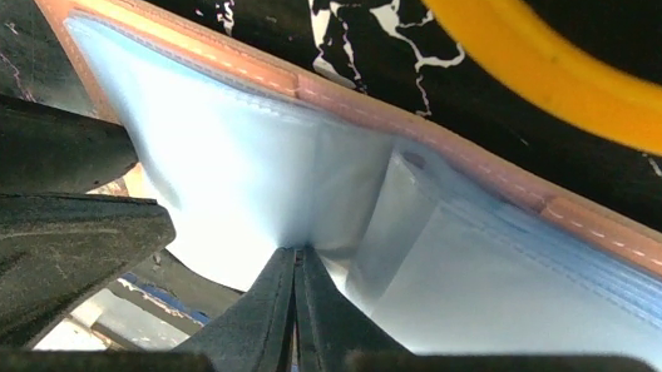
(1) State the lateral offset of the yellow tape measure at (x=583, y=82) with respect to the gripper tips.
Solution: right by 0.9 in
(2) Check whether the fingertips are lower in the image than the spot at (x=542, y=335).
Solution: no
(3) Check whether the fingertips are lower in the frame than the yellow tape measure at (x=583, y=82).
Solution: yes
